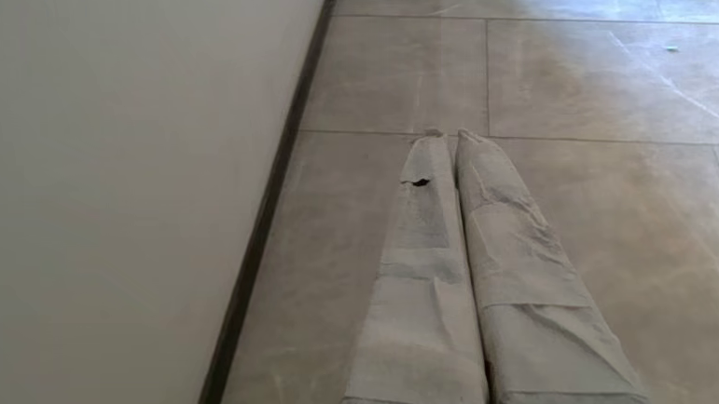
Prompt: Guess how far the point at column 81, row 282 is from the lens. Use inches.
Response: 21 inches

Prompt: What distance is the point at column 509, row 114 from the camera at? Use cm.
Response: 116 centimeters

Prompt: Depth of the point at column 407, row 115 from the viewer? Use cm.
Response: 118 centimeters

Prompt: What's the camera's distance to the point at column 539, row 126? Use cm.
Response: 113 centimeters

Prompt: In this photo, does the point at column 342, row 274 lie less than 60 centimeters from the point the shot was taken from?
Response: Nope

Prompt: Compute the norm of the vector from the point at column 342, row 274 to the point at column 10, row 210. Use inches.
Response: 22 inches

